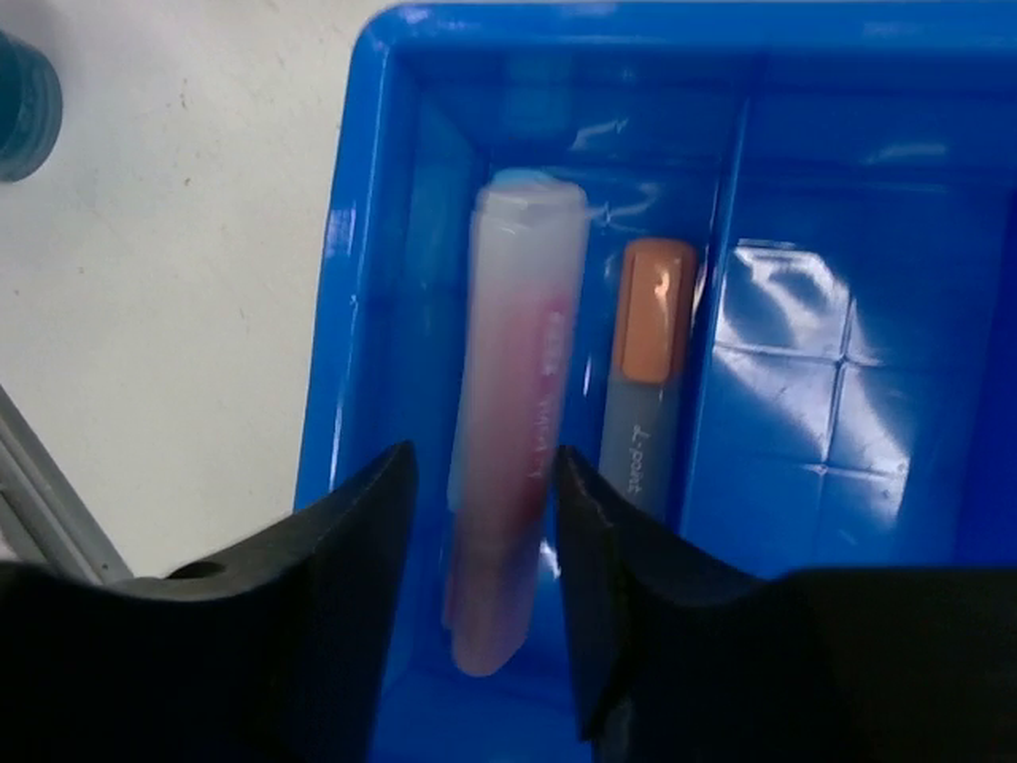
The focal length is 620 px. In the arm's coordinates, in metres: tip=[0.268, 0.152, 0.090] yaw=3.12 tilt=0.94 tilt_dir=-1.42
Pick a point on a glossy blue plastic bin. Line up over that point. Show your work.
Glossy blue plastic bin: pixel (828, 147)
Where the gripper would land: (538, 444)
Gap right in the picture ≈ 0.085 m
Gap up in the picture ≈ 0.082 m
Picture right, in the arm's axes = (cos(yaw), sin(yaw)) = (cos(3.12), sin(3.12)) = (-1.000, 0.022)
Picture up, in the arm's axes = (-sin(yaw), cos(yaw)) = (-0.022, -1.000)
Move = gap right * picture right + gap up * picture up = 0.085 * (-1.000, 0.022) + 0.082 * (-0.022, -1.000) = (-0.087, -0.080) m
Target = tip + move = (0.268, 0.152) + (-0.087, -0.080) = (0.181, 0.072) m
Distance to move = sqrt((-0.087)^2 + (-0.080)^2) = 0.118 m
Lined up already (within 0.02 m)? 0.118 >= 0.02, so no
